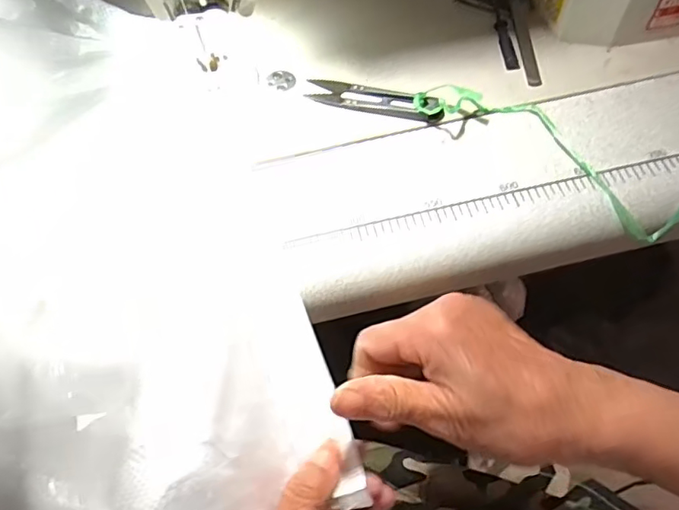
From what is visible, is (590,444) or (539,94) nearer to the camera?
(590,444)

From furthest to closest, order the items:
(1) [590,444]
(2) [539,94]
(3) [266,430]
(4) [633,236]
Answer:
(2) [539,94]
(4) [633,236]
(3) [266,430]
(1) [590,444]

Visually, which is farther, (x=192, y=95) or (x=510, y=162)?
(x=192, y=95)

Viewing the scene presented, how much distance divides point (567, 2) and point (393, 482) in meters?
0.377

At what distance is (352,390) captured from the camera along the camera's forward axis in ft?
0.846

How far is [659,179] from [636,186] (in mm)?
15

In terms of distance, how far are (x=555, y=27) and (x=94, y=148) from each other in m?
0.335

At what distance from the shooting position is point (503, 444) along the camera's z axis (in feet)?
0.816

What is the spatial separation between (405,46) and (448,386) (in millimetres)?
272

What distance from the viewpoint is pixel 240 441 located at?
0.268m

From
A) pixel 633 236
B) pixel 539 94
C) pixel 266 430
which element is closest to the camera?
pixel 266 430

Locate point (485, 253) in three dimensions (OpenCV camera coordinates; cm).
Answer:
(9.0, -0.1, 34.4)

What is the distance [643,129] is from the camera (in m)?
0.367

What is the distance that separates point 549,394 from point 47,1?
1.263 feet

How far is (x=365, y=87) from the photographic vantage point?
1.315 feet

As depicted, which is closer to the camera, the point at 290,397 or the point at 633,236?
the point at 290,397

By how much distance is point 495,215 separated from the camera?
1.135 ft

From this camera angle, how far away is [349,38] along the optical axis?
1.420 feet

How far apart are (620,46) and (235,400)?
359 mm

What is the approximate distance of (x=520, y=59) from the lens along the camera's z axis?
0.404 metres

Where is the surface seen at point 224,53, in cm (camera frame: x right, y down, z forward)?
(-8.7, -15.3, 42.5)

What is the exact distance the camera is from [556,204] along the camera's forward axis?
0.346 m

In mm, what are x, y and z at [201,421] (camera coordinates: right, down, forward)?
(-64, 77, 259)
